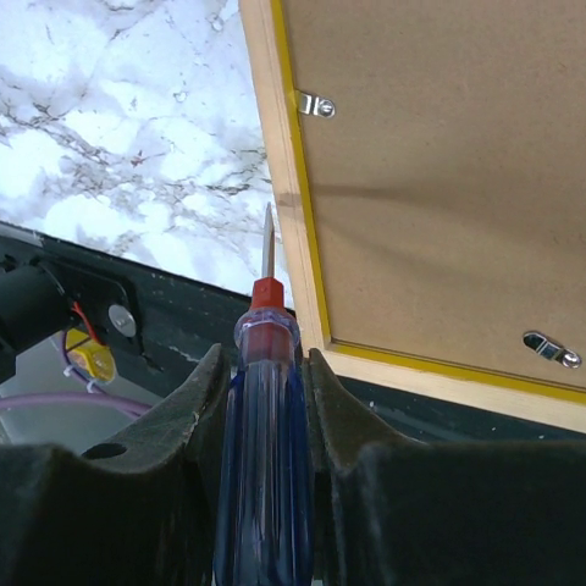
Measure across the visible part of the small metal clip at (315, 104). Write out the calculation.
Physical size ≈ 1.7 cm
Edge pixels: (297, 102), (335, 108)
Apparent size = √((335 − 297)² + (108 − 102)²) = 38 px
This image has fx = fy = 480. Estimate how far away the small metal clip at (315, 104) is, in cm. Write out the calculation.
Depth = focal length × physical size ÷ apparent size = 480 × 1.7 ÷ 38 = 21.5 cm
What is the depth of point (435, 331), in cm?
22.3
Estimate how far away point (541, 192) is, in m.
0.171
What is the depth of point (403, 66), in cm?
17.6
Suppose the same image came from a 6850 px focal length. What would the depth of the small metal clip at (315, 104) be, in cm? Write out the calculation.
Depth = focal length × physical size ÷ apparent size = 6850 × 1.7 ÷ 38 = 306.4 cm
